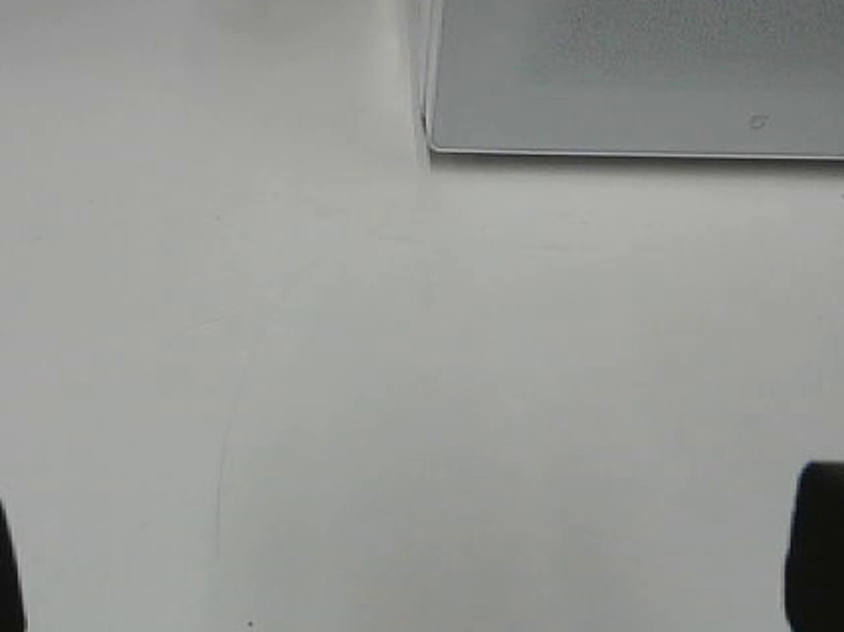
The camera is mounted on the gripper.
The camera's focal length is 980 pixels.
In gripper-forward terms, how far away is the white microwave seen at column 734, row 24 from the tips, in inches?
About 15.8 in.
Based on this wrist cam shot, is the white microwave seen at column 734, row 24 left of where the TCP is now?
No.
